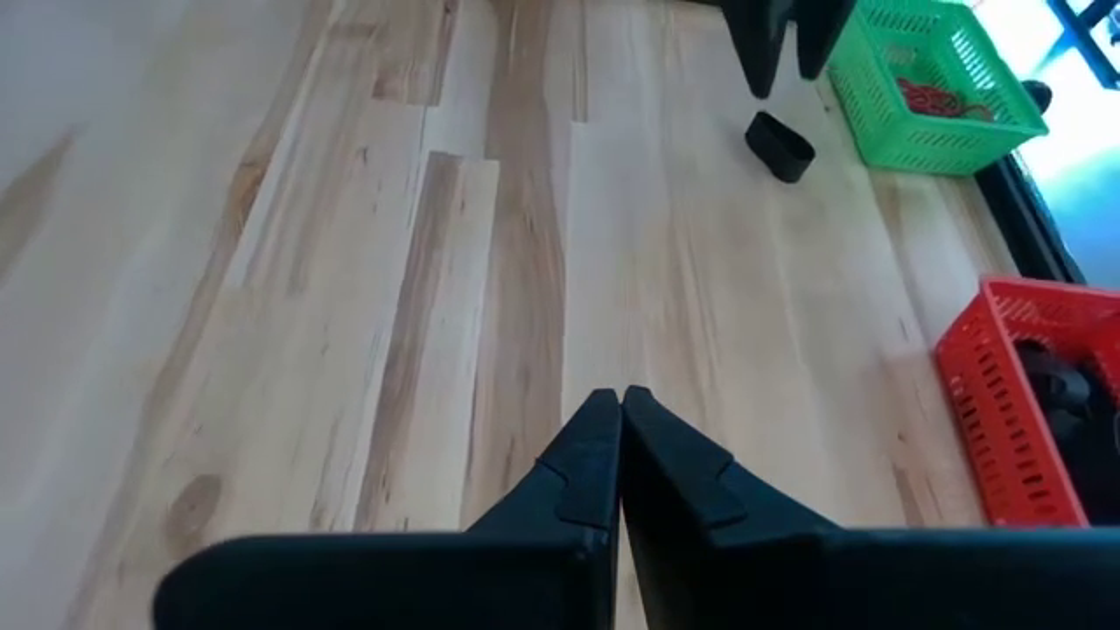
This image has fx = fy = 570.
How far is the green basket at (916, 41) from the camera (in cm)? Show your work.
True size ~ 13.0 cm
Opposite edges: (849, 123), (992, 45)
Apparent size = sqrt((992 - 849)**2 + (123 - 45)**2) = 163 px
Distance = focal length * true size / apparent size = 570 * 13.0 / 163 = 45.5 cm
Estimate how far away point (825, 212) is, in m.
0.386
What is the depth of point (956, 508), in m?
0.292
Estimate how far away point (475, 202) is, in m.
0.338
